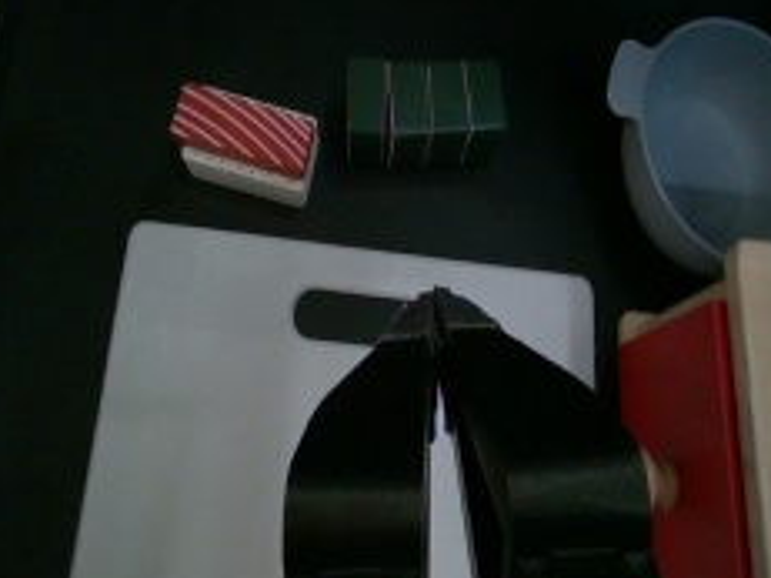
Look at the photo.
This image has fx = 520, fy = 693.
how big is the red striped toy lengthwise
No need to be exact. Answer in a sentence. In real life, the red striped toy is about 86 millimeters long.
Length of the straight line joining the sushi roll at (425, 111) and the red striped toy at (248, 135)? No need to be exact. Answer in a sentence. In the real scene, the sushi roll and the red striped toy are separated by 104 millimeters, point to point.
